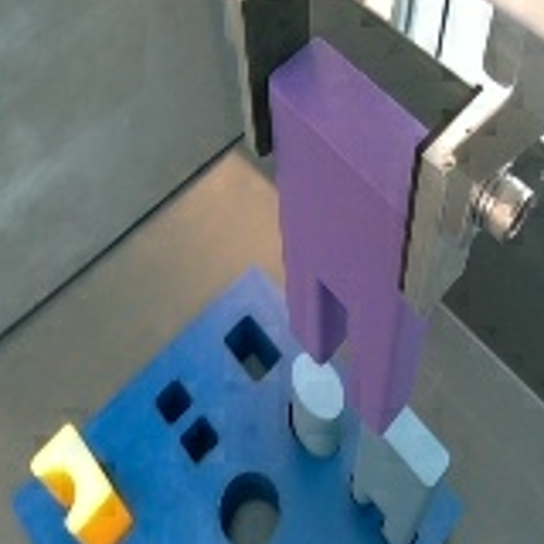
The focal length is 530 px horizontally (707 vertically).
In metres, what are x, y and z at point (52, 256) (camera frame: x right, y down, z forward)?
(-0.204, -0.010, 0.518)

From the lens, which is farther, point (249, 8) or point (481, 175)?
point (249, 8)

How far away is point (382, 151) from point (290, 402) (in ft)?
0.96

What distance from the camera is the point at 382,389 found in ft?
0.57

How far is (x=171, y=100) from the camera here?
57.2cm

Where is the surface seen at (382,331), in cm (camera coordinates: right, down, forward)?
(3.3, 1.3, 15.6)

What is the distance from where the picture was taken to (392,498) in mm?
315

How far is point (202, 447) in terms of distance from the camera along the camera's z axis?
1.400 ft

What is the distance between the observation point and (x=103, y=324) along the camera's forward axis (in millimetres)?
504

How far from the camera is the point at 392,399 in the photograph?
18.4 cm

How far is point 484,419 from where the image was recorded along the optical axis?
1.453 feet

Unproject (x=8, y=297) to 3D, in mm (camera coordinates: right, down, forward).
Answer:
(-237, 18, 502)

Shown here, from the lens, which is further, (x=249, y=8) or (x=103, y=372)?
(x=103, y=372)

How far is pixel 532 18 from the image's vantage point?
0.07 meters

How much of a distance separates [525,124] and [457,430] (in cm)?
38.1

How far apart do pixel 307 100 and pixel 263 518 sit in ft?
1.05

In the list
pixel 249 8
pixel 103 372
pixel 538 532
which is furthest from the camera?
pixel 103 372

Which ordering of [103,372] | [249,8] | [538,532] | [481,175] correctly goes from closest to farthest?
[481,175]
[249,8]
[538,532]
[103,372]

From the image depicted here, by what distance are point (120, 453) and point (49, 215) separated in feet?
0.69

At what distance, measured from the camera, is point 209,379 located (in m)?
0.42

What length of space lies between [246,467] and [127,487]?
0.09 m

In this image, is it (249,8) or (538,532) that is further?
(538,532)

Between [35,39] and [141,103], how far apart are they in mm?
101
